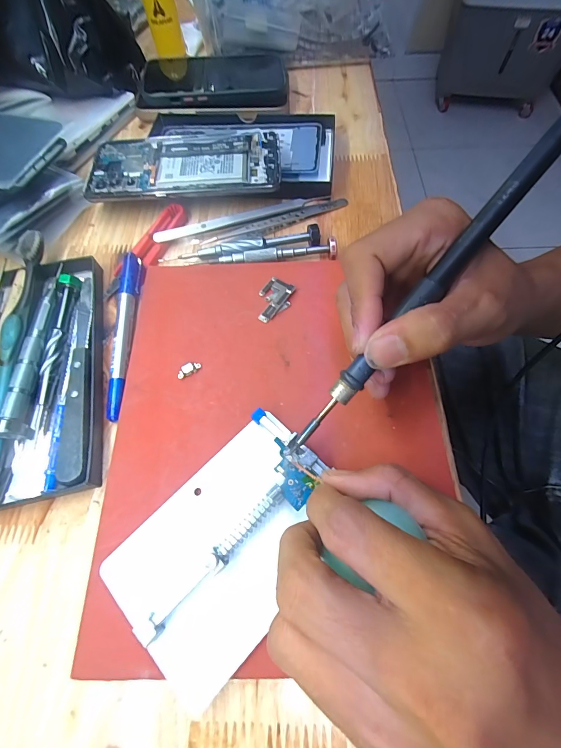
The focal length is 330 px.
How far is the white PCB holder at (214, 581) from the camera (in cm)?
16.8
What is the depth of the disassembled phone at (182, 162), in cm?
28.4
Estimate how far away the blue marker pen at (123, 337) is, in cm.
22.8
